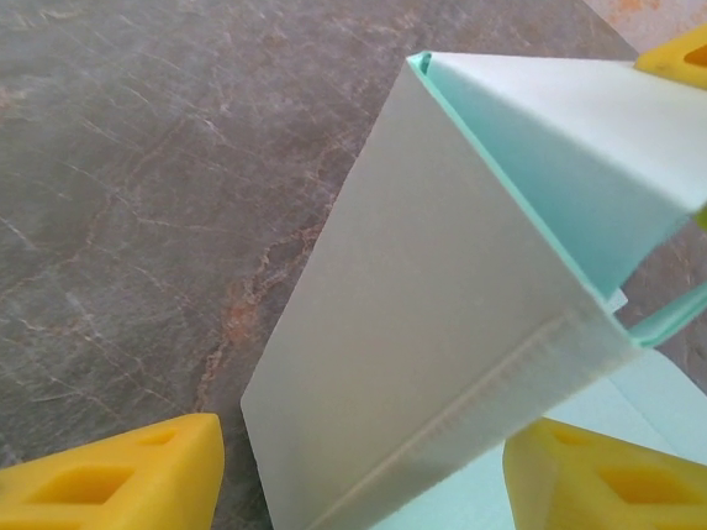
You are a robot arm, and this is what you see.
If I'm looking through this camera, how far away is pixel <51, 31>?
1) 66.8 cm
2) 17.8 cm
3) 34.5 cm
-> 2) 17.8 cm
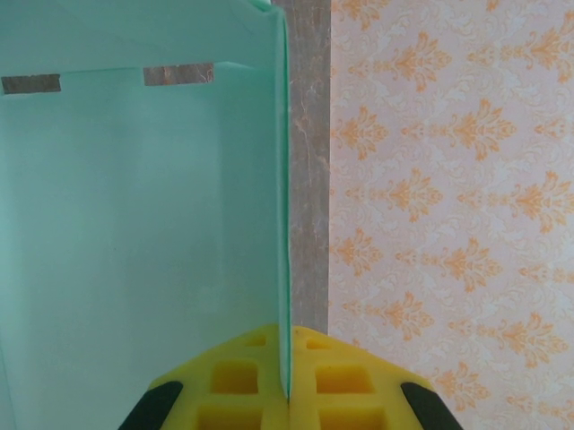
If I'm looking through this camera, how far away is pixel <492, 47>?
1) 34.0 cm
2) 70.0 cm
-> 1) 34.0 cm
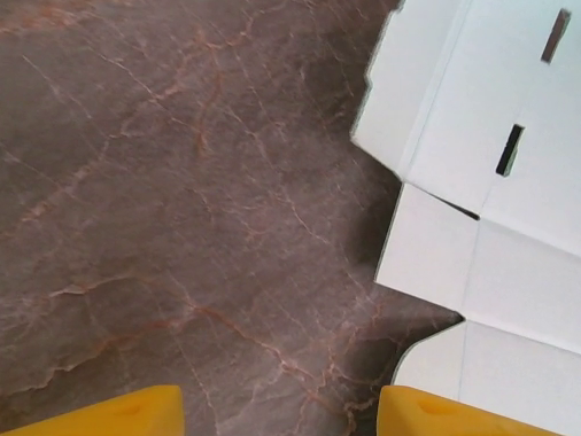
If I'm looking through this camera, how far away is pixel <449, 181>?
1) 61.4 cm
2) 32.2 cm
3) 16.8 cm
-> 3) 16.8 cm
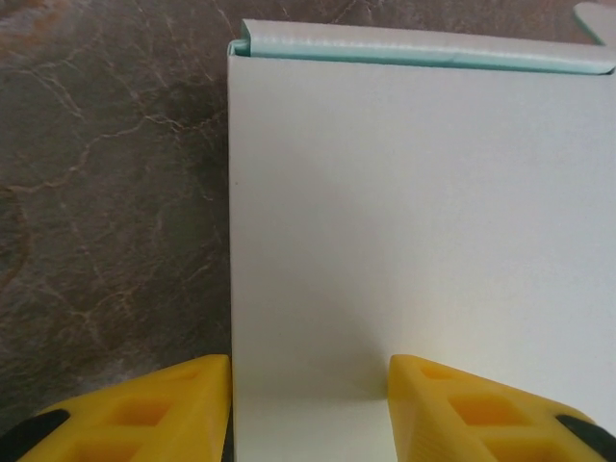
If I'm looking through this camera, how far away is pixel <171, 268>?
1) 18.5 cm
2) 31.0 cm
3) 11.0 cm
-> 3) 11.0 cm
